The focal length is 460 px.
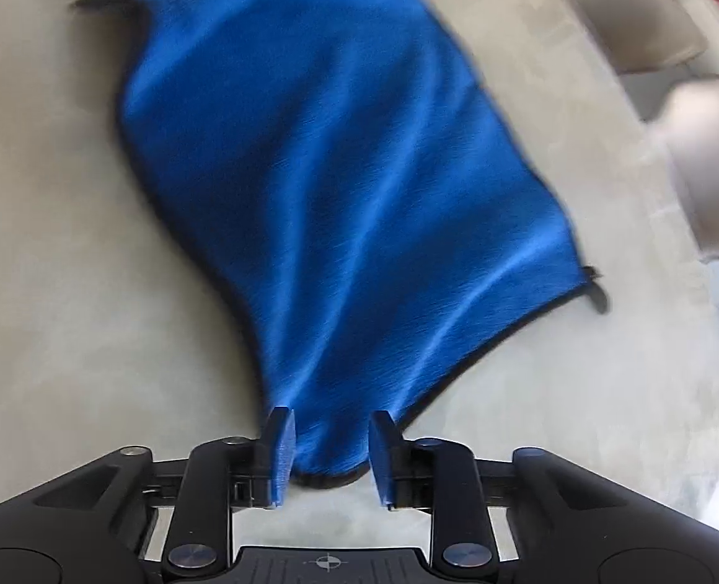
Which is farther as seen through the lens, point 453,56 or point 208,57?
point 453,56

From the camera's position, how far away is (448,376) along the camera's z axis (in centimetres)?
25.6

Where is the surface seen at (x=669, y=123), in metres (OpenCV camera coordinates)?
(0.749, -0.412, 0.889)

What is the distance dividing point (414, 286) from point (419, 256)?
0.065ft

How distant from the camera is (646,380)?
38.1 centimetres

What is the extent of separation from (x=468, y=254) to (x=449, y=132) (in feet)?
0.30

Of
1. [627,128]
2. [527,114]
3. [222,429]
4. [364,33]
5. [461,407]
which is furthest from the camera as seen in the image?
[627,128]

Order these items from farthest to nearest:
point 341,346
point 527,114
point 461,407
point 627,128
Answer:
point 627,128, point 527,114, point 461,407, point 341,346

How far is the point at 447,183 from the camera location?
0.29 m

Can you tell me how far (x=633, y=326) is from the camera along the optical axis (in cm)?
38.6

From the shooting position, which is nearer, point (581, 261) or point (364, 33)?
point (364, 33)

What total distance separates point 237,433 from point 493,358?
16.4 cm

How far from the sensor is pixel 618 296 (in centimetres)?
38.3

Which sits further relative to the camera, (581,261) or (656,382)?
(656,382)

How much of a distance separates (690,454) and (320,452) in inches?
18.20

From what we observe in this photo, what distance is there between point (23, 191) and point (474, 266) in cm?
24.6

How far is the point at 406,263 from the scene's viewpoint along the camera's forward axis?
0.25 metres

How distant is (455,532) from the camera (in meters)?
0.06

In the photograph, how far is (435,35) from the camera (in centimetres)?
33.8

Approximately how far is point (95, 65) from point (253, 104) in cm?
9.3

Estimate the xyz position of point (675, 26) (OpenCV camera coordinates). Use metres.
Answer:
(0.761, -0.641, 0.788)

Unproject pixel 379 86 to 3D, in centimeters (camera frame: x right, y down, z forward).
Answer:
(1.4, -13.1, 27.9)

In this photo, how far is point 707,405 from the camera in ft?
1.52
